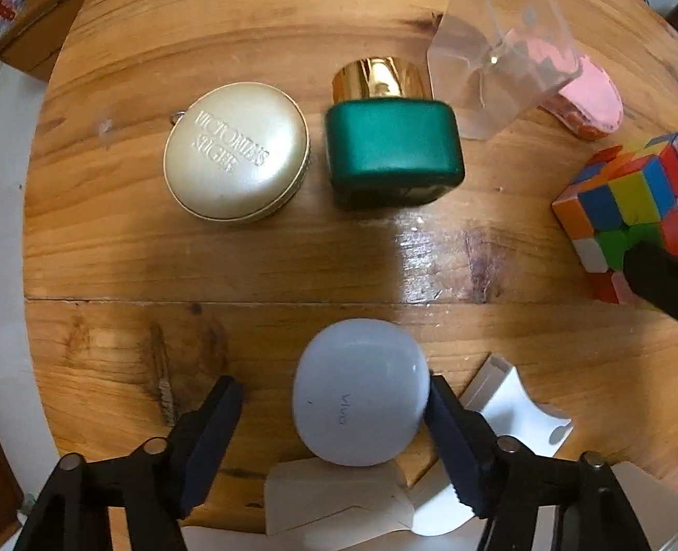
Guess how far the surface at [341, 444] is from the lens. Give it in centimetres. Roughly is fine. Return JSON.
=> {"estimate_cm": 9}
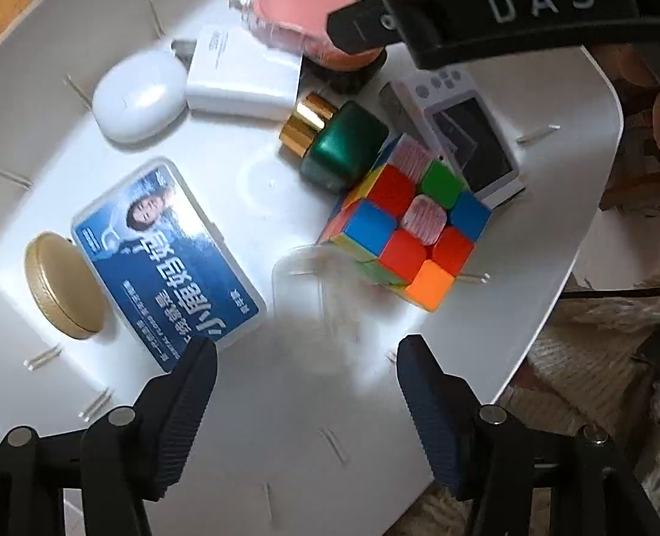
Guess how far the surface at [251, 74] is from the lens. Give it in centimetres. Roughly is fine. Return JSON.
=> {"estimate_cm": 16}
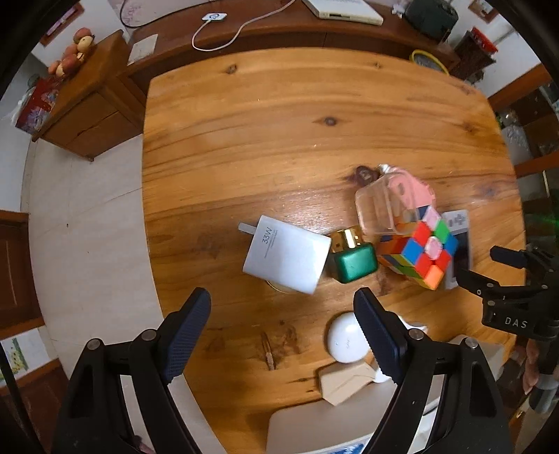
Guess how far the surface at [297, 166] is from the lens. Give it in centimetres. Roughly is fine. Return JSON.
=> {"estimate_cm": 20}
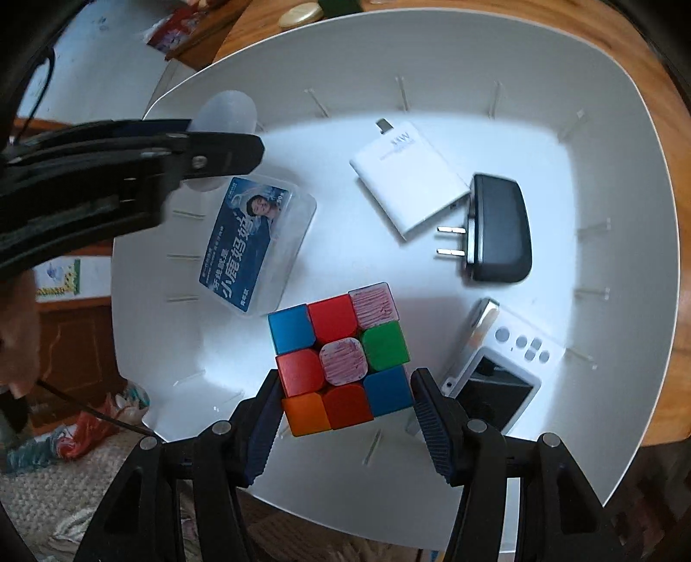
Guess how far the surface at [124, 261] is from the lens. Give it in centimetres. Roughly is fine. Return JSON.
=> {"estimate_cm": 14}
